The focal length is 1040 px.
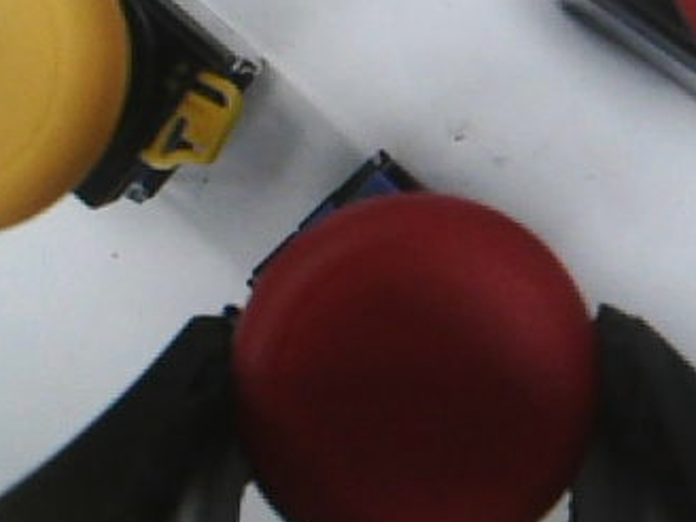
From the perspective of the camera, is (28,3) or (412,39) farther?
(412,39)

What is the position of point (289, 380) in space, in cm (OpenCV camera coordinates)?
(-0.6, 1.2, 11.0)

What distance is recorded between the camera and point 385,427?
10.9cm

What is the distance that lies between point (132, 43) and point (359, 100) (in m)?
0.06

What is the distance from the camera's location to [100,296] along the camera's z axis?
0.607 ft

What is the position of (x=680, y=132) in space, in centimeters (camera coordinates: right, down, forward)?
(5.6, -2.2, 17.2)

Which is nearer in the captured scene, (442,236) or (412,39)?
(442,236)

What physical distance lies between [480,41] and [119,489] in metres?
0.11

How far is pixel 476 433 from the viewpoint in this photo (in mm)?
109

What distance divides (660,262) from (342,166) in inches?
2.24

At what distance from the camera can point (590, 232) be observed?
6.93 inches

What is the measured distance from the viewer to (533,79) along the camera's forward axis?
0.17 meters

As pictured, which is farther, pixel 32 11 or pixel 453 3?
pixel 453 3

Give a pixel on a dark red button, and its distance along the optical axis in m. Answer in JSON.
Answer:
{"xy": [414, 378], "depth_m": 0.109}

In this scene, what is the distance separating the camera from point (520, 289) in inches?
4.30

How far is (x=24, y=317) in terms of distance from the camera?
0.19 meters

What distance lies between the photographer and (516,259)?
0.11 meters

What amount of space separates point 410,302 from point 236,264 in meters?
0.08
